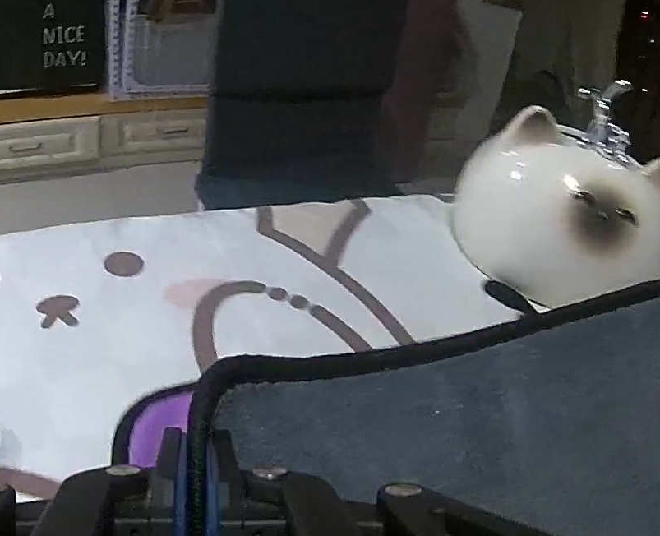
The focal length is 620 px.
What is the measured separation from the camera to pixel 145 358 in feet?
1.00

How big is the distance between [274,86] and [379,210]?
0.66 metres

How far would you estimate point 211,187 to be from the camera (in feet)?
3.59

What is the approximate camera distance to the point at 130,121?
6.008 ft

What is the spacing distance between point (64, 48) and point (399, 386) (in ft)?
5.95

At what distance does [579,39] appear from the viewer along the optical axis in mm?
2755

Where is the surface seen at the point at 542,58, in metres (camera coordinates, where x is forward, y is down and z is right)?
(2.976, -1.085, 1.158)

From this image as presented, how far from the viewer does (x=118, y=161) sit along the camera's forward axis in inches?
74.58

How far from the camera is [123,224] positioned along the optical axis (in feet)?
1.28

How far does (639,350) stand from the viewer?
0.844 ft

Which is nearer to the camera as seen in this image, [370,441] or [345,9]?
[370,441]

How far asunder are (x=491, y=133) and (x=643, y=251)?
92.29 inches

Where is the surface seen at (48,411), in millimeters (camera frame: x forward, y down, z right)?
(261, 68, -130)

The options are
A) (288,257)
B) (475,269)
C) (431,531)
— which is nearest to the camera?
(431,531)

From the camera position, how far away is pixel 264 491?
0.10 m

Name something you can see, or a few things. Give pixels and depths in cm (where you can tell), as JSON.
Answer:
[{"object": "towel", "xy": [489, 425]}, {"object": "tablecloth", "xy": [53, 310], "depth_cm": 31.5}]

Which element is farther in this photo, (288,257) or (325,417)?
(288,257)

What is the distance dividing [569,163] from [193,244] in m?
0.26
